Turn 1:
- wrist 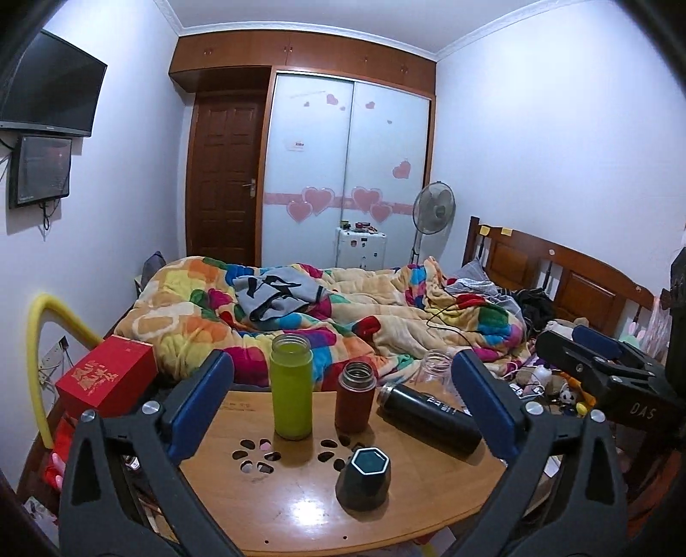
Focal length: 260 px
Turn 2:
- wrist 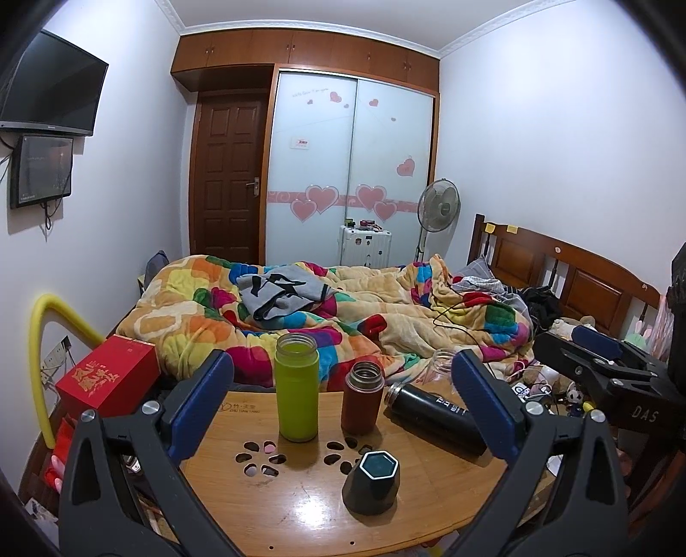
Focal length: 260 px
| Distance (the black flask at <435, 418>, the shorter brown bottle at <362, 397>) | 14 centimetres |
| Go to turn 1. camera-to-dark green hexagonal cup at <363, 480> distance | 24 centimetres |
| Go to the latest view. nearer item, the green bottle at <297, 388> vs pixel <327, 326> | the green bottle at <297, 388> |
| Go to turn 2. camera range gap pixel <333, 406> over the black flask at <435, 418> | 8 centimetres |
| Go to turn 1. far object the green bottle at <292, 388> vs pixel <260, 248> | pixel <260, 248> |
